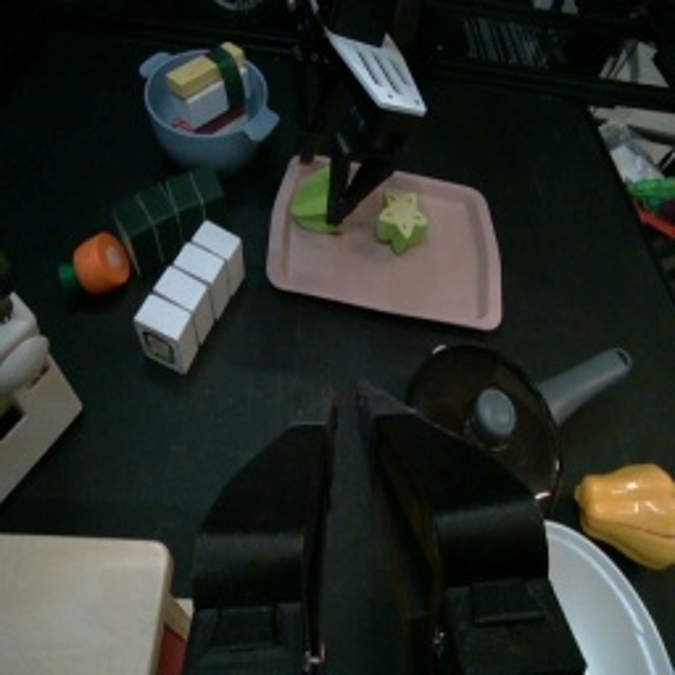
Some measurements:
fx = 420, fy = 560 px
1. Looking at this photo, what's the depth of the yellow pepper seen at (636, 502)? [centimetres] Roughly is fine.
~26cm
2. In terms of distance from the camera, by what margin does the starfruit seen at (404, 222) exceed the black pan seen at (489, 412)? [centimetres] Roughly is fine.
~11cm
3. depth of the blue bowl seen at (206, 151)
[centimetres] Roughly is fine.
~37cm
4. Measured from the camera, is the white plate seen at (613, 613) farther than the pink board seen at (446, 272)? True or false?
false
5. What distance separates point (483, 130) from the camera? [centimetres] Roughly is fine.
~49cm
6. Point (399, 270) or point (32, 407), which one's closer?
point (32, 407)
7. depth from camera for point (98, 301)
[centimetres] Roughly is fine.
~33cm
